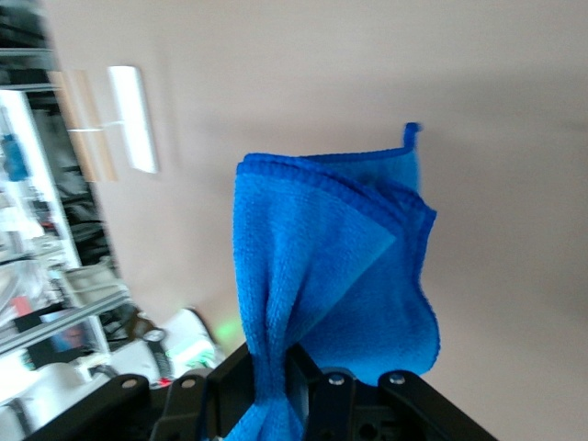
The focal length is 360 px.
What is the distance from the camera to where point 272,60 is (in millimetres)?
477

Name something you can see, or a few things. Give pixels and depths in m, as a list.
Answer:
- towel [331, 277]: 0.134 m

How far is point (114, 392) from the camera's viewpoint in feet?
0.337

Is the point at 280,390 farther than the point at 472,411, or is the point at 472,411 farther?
the point at 472,411

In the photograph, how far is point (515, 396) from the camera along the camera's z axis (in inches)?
15.15

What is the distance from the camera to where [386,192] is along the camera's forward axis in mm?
141

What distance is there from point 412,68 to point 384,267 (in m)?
0.280

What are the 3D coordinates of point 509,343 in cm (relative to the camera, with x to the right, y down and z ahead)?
(22.5, 12.8, 37.1)

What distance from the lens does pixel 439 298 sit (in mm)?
415

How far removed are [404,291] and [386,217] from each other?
0.120ft

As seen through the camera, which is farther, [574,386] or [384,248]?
[574,386]

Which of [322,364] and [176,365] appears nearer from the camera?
[322,364]

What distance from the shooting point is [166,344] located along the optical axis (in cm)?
88.1

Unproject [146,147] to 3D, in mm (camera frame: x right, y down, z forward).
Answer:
(-343, -171, 811)

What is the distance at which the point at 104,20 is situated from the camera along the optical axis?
0.797 meters

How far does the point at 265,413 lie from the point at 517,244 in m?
0.307

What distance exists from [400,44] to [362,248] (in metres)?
0.299

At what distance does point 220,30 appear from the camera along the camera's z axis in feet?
1.738
